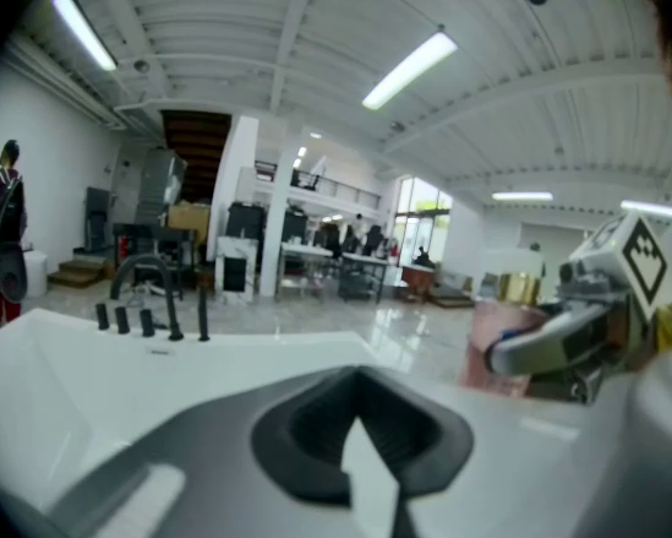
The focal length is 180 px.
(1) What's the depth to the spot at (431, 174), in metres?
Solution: 3.46
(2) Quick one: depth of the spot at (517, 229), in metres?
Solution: 3.62
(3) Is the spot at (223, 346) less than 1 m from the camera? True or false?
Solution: True
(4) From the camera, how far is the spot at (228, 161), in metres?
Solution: 2.38
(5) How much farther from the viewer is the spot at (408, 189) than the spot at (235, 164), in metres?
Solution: 4.40
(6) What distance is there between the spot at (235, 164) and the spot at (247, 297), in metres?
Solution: 2.33
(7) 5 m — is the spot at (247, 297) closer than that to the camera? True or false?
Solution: True
